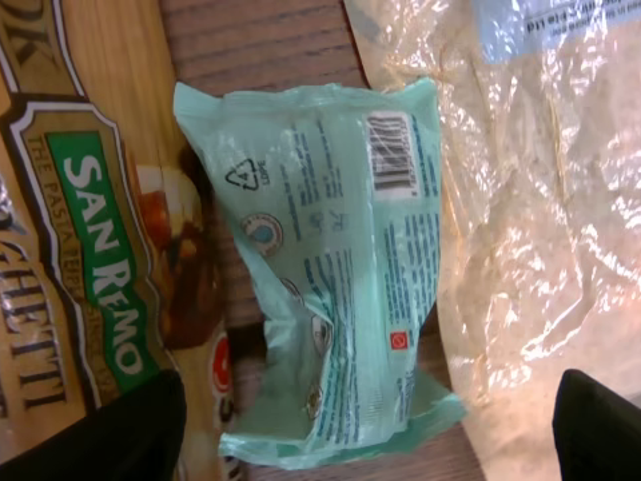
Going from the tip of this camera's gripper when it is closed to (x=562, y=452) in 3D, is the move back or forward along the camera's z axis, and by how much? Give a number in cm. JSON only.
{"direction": "back", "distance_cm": 1.7}

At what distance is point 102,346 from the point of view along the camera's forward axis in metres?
0.10

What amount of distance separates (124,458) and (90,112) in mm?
75

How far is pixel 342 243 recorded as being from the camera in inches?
5.09

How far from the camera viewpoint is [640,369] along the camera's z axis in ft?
0.52

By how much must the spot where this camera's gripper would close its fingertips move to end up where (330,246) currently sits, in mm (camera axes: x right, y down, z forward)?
(-5, -32, 34)

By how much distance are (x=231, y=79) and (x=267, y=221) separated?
5.7 centimetres

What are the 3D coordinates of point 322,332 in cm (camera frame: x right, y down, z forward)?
(0.1, 2.7, 13.0)

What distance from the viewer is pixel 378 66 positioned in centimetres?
15.3

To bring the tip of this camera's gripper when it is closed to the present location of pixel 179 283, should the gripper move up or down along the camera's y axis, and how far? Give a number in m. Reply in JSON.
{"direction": "up", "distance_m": 0.022}

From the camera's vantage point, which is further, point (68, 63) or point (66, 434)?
point (68, 63)

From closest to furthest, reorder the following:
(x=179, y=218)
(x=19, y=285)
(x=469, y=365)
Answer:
(x=19, y=285) < (x=179, y=218) < (x=469, y=365)

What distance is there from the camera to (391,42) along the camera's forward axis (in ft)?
0.49

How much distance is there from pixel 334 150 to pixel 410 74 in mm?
46

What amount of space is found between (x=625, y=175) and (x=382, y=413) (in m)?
0.12

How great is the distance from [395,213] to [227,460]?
0.314 feet

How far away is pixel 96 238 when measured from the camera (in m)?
0.10

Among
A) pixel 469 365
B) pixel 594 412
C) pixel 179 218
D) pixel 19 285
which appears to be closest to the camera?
pixel 594 412

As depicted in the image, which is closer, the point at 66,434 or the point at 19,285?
the point at 66,434

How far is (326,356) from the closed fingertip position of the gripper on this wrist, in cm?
3.5

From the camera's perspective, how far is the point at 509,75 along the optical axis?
0.460 feet

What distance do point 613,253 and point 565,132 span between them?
48mm

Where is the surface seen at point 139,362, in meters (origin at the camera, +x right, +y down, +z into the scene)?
(-0.044, 0.030, 0.111)

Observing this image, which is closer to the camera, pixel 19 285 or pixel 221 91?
pixel 19 285

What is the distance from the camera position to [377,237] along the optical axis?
132 millimetres

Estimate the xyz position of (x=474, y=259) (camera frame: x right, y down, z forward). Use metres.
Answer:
(0.056, 0.007, 0.152)

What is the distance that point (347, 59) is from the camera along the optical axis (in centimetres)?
15.4
